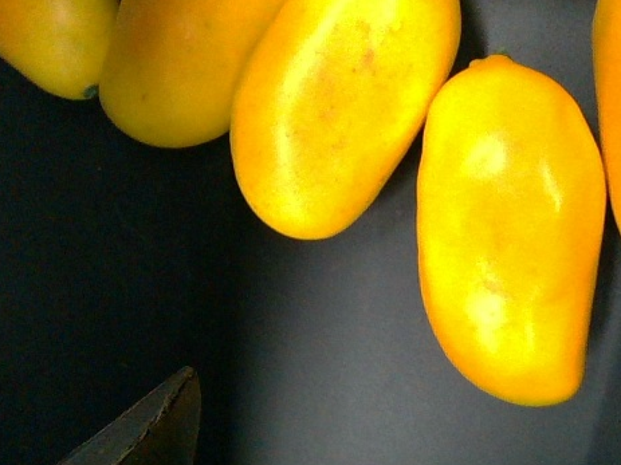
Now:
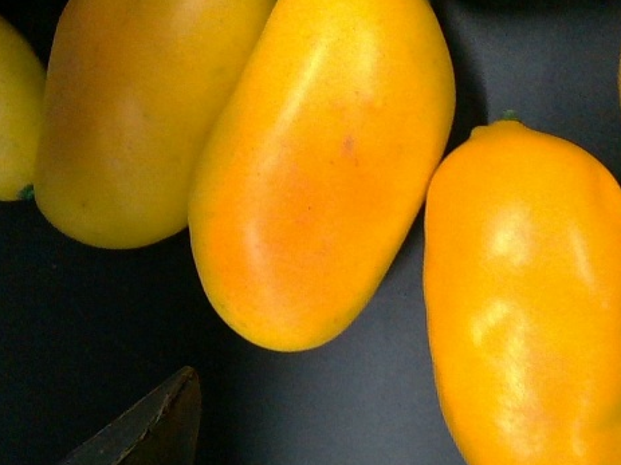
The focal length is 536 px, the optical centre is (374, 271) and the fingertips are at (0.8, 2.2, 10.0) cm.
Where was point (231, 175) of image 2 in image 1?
[270, 75]
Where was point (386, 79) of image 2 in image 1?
[405, 8]
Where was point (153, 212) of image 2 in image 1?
[201, 112]
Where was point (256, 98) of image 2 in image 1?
[299, 14]
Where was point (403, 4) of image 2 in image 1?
out of view
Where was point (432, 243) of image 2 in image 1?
[428, 152]
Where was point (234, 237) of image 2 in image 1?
[267, 128]
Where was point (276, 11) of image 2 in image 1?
out of view
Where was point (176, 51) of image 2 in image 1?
out of view
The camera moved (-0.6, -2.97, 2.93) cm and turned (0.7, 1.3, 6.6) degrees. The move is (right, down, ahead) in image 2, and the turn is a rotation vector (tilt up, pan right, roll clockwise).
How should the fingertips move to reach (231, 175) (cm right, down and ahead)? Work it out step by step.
In image 1: (270, 75)
Lens distortion: small
With the camera's turn undone = (270, 75) rotated by (-0.7, -1.3, -6.6) degrees = (236, 95)
Parallax in y = 95 - 175 = -80 px
Pixels from centre = 95 - 271 = -176 px
Depth = (focal length * move down - pixels from centre * move ahead) / parallax = (536 * (-2.97) - (-176) * 2.93) / (-80) = (-1591.92 - (-515.68)) / (-80) = -1076.24 / (-80) = 13.5 cm
Right of the camera = (x - centre x) * depth / focal length = (231 - 374) * 13.5 / 536 = -3.6 cm
Down from the camera = (y - centre y) * depth / focal length = (175 - 271) * 13.5 / 536 = -2.4 cm
Offset = (right, down, depth) - fingertips = (-3.6, -2.4, 13.5) - (0.8, 2.2, 10.0) = (-4.4, -4.6, 3.5) cm
Between the fingers? no
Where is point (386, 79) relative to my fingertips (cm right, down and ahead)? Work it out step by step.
In image 1: (405, 8)
Lens distortion: small
With the camera's turn undone = (405, 8) rotated by (-0.7, -1.3, -6.6) degrees = (363, 15)
Parallax in y = 15 - 79 = -64 px
Pixels from centre = 15 - 271 = -256 px
Depth = (focal length * move down - pixels from centre * move ahead) / parallax = (536 * (-2.97) - (-256) * 2.93) / (-64) = (-1591.92 - (-750.08)) / (-64) = -841.84 / (-64) = 13.2 cm
Right of the camera = (x - centre x) * depth / focal length = (386 - 374) * 13.2 / 536 = 0.3 cm
Down from the camera = (y - centre y) * depth / focal length = (79 - 271) * 13.2 / 536 = -4.7 cm
Offset = (right, down, depth) - fingertips = (0.3, -4.7, 13.2) - (0.8, 2.2, 10.0) = (-0.5, -6.9, 3.2) cm
Between the fingers? no
